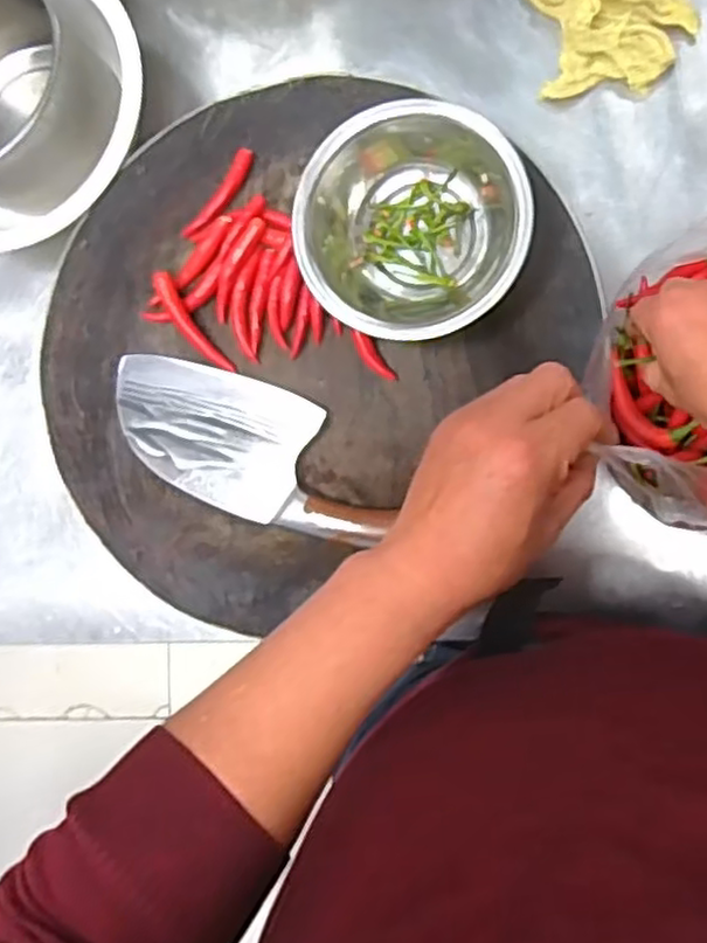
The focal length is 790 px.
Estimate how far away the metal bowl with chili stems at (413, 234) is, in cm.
55.0
